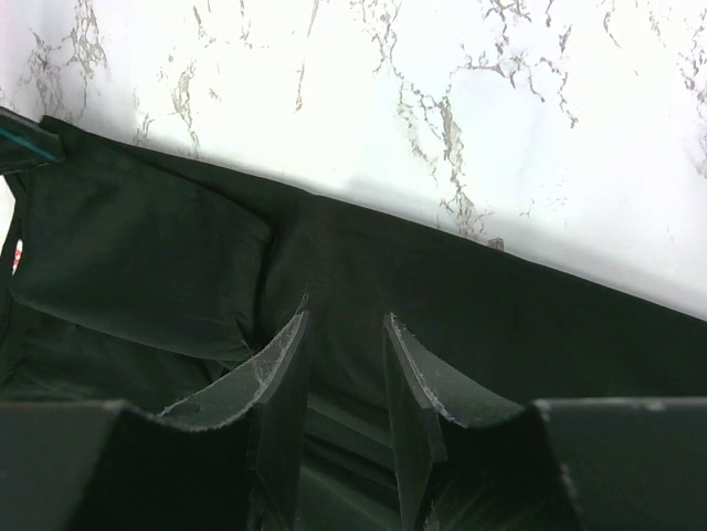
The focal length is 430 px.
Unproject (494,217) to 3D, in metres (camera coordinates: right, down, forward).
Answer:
(0.064, -0.022, 0.193)

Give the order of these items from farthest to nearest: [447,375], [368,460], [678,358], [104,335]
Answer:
[104,335]
[368,460]
[678,358]
[447,375]

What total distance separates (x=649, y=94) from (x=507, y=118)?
0.053m

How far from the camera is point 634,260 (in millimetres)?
176

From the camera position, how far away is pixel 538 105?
18.2 centimetres

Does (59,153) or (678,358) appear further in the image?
(59,153)

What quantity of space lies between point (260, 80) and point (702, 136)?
19.8cm

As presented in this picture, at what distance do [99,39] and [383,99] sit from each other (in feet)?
0.602

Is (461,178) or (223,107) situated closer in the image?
(461,178)

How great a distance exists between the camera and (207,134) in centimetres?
23.8

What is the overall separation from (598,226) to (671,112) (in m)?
0.050

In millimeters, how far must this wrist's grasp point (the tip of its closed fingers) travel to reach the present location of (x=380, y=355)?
68

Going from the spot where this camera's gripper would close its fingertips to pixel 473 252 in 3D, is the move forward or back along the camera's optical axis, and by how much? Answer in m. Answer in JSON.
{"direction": "forward", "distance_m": 0.040}

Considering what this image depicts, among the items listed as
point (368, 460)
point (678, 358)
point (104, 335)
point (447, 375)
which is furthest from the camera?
point (104, 335)

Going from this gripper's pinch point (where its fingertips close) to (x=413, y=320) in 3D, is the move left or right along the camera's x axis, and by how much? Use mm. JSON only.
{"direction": "right", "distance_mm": 31}

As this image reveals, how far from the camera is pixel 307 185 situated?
221 mm

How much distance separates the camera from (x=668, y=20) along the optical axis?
165 millimetres

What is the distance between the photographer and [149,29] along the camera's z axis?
0.800 feet

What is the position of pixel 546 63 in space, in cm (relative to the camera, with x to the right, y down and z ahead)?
(8.2, -8.5, 18.0)

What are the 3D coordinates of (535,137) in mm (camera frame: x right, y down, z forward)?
(79, -55, 184)

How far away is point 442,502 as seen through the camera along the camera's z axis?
63mm

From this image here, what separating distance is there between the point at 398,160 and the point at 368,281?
0.059 m

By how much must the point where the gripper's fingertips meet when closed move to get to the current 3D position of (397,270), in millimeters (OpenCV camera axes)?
(23, -19, 54)

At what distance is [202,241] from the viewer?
235 millimetres

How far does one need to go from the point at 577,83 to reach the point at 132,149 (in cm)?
23.3

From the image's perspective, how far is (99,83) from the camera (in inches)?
10.22
